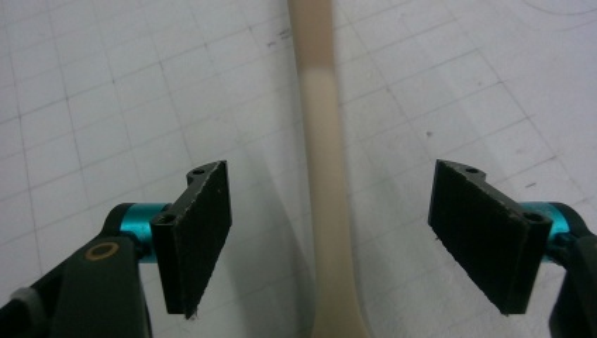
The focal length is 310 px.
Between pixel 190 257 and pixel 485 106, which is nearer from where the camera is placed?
pixel 190 257

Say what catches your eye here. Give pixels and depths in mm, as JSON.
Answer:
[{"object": "handle", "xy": [320, 106], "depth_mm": 134}]

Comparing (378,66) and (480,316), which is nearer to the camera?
(480,316)

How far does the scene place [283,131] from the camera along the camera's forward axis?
0.136 metres

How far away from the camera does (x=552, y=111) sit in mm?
133

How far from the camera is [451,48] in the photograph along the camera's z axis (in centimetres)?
14.4

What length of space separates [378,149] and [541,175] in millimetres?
67

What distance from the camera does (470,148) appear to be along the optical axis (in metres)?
0.129

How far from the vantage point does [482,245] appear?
0.072 metres

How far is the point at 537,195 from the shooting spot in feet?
0.402

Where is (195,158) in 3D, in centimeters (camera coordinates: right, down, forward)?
(-4.6, -0.4, 13.5)

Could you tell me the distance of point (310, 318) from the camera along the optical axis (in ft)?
0.372

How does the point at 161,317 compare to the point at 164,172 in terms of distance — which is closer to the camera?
the point at 161,317

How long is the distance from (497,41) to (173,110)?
156mm

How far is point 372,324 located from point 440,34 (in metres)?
0.134

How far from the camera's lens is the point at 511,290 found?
0.063 metres

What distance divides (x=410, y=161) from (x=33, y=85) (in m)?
0.184

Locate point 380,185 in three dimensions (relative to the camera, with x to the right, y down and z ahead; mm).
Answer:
(34, 7, 127)
